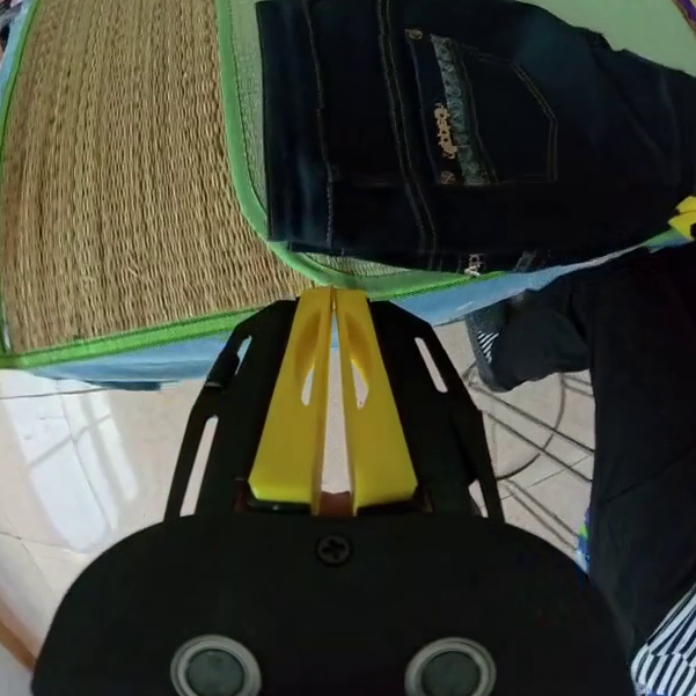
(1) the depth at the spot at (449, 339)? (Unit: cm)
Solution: 83.8 cm from the camera.
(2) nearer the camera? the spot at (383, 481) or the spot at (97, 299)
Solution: It looks like the spot at (383, 481) is nearer.
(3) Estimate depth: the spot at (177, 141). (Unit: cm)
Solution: I'd say 19.4 cm.
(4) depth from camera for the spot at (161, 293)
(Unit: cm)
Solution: It's roughly 20.9 cm from the lens.
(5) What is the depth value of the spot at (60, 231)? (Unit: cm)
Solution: 18.8 cm from the camera.
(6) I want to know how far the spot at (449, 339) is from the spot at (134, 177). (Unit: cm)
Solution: The distance is about 78.6 cm.
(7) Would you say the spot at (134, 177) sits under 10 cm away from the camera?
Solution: no
